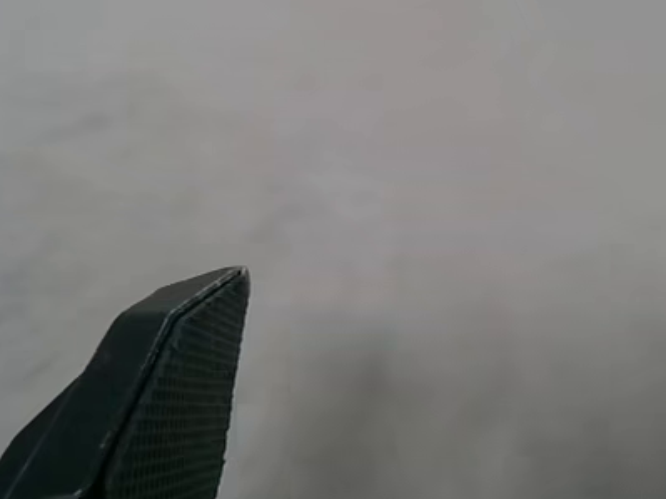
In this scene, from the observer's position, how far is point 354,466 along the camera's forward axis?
4.63 inches

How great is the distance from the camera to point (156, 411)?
6.9 cm

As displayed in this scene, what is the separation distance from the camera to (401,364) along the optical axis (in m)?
0.128

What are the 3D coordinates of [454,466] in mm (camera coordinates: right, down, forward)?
(22, 38, 117)

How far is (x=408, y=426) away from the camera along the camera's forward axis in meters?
0.122

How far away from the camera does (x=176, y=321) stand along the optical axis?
0.077m

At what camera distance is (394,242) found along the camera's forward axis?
0.491ft

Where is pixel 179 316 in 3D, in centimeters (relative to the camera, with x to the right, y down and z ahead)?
(-1.7, 0.8, 7.8)

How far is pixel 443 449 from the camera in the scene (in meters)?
0.119

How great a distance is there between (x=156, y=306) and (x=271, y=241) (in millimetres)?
74

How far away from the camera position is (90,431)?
0.210ft

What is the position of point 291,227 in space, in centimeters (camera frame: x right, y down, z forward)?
(-1.0, -0.5, 15.6)

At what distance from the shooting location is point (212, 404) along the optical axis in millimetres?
87
